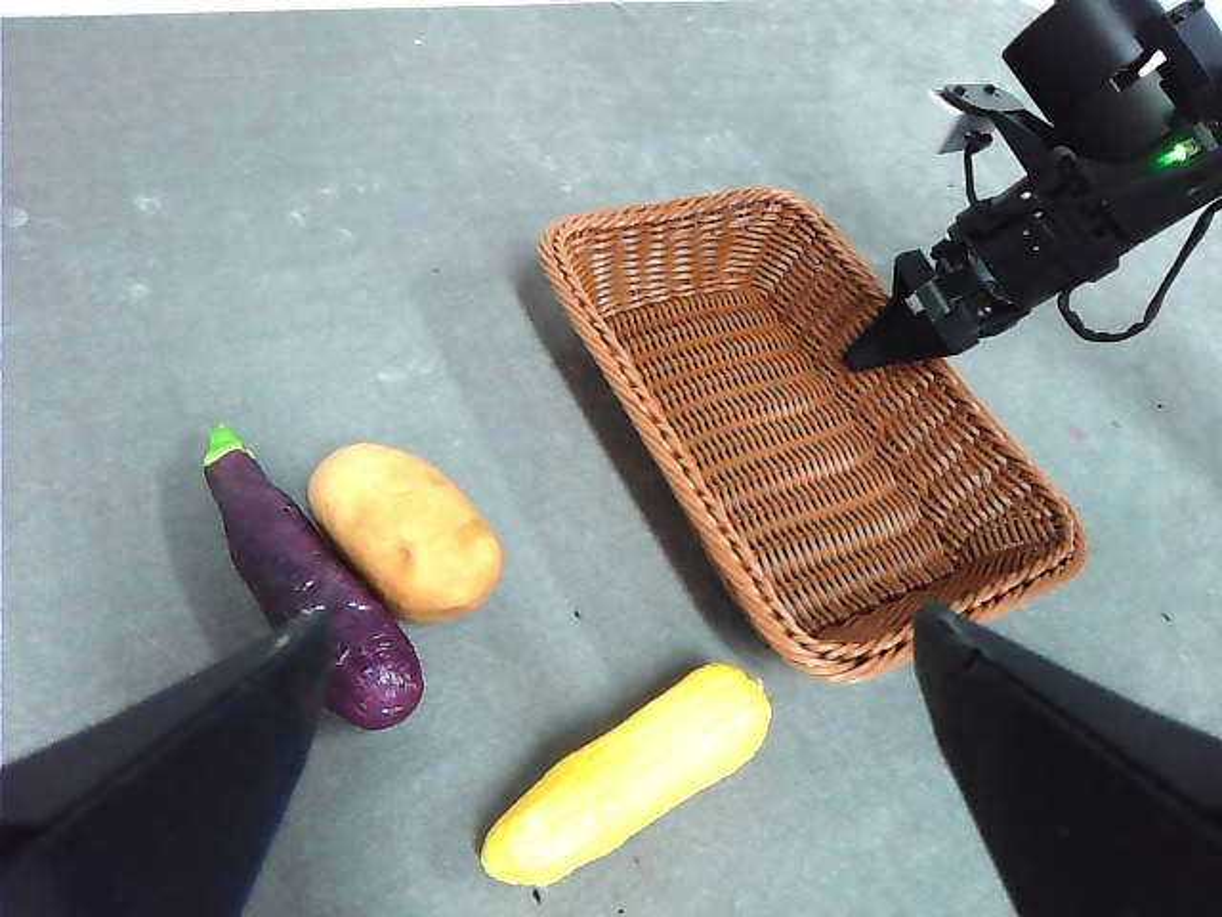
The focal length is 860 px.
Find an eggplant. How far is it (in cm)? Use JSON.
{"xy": [294, 574], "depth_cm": 35.9}
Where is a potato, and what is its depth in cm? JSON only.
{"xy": [401, 520], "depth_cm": 36.4}
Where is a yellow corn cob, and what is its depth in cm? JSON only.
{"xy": [697, 730], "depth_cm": 35.4}
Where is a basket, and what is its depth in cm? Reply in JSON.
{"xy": [850, 497], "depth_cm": 49.1}
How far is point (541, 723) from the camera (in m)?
0.384
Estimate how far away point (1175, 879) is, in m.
0.080
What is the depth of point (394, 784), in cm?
35.6
